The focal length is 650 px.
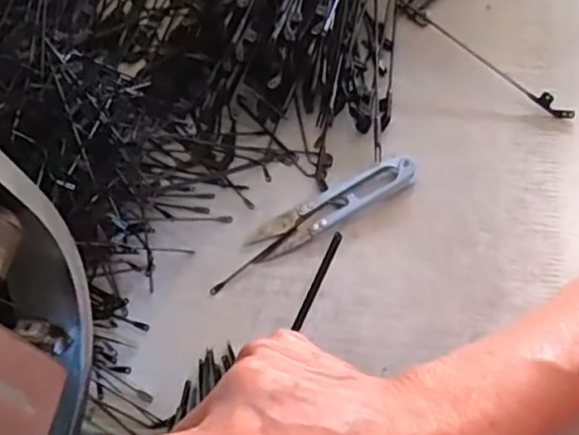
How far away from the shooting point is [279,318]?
338mm

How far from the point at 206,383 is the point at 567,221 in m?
0.207

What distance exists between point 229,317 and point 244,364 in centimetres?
10.6

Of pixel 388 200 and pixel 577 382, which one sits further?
pixel 388 200

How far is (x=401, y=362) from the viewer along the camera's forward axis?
0.318 meters

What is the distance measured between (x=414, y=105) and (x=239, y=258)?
0.141 m

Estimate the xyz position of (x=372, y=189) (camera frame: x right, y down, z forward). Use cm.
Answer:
(4.6, -1.6, 36.3)

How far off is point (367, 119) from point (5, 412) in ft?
0.886

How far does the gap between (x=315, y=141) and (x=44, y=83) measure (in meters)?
0.152

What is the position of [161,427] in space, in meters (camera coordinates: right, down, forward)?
(-0.061, 0.101, 0.314)

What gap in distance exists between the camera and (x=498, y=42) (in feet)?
1.322

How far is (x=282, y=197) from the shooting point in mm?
369

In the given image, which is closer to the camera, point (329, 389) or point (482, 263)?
point (329, 389)

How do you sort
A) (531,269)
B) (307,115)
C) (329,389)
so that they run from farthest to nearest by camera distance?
1. (307,115)
2. (531,269)
3. (329,389)

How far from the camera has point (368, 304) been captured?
336 millimetres

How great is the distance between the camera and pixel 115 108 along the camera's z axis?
0.364 metres

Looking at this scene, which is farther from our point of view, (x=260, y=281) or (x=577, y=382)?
(x=260, y=281)

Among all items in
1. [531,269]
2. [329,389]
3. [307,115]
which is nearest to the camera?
[329,389]

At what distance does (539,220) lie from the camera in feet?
1.133

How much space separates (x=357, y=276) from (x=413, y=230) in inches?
1.61

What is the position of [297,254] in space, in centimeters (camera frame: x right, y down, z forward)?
(0.4, 2.0, 35.3)

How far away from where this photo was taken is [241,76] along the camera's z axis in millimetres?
377

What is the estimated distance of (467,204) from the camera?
1.165ft
